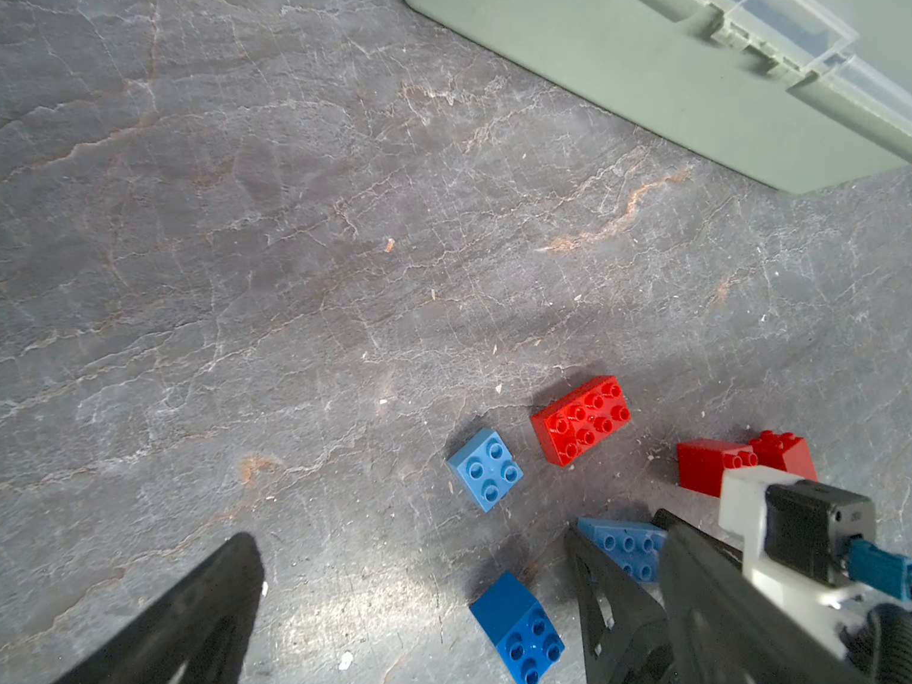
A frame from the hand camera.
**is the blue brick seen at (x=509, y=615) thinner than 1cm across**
no

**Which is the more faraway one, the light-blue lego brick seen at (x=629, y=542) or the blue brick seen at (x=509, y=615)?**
That's the light-blue lego brick.

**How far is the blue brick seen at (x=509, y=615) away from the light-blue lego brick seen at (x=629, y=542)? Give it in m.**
Somewhere around 0.095m.

